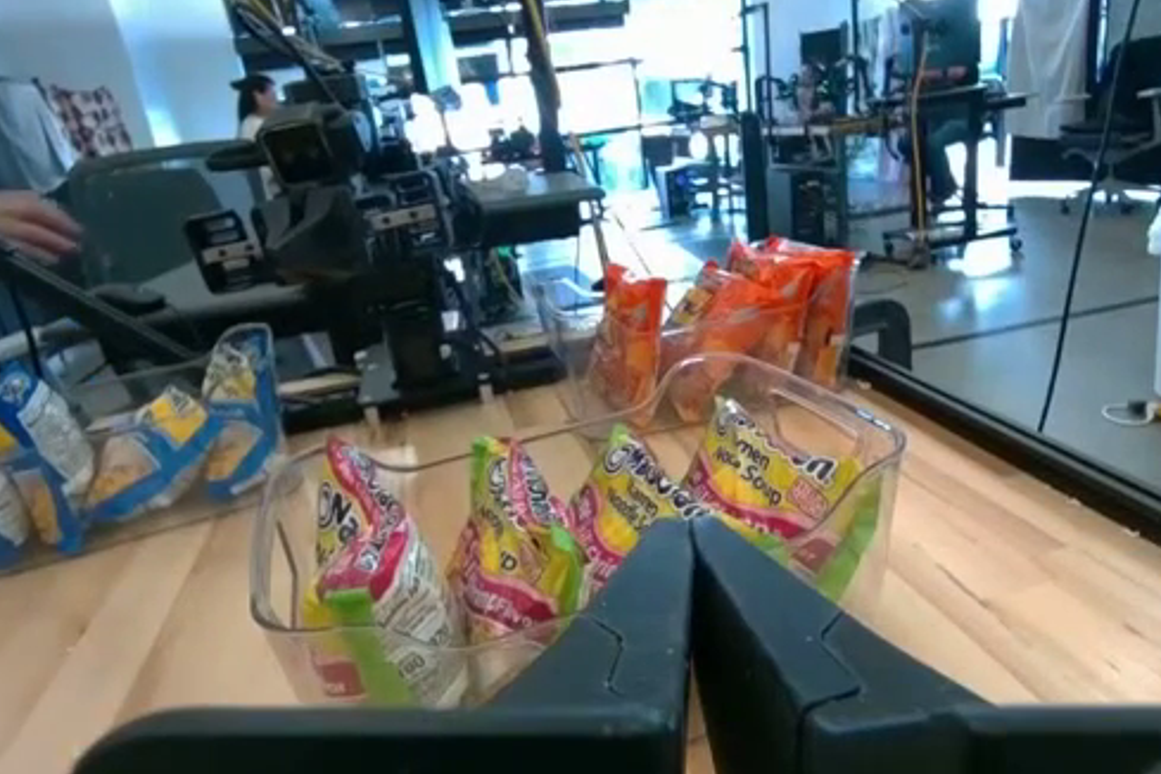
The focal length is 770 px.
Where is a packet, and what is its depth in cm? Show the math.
Pixel: (155, 452)
Edges: (93, 518), (202, 409)
Span in the image = √((202 - 93)² + (518 - 409)²) = 154 px
Actual span ≈ 10.7 cm
Distance = focal length · actual span / span in the image = 770 · 10.7 / 154 = 53.5 cm
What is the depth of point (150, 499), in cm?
56.6
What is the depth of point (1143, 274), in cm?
386.0
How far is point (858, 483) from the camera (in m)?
0.307
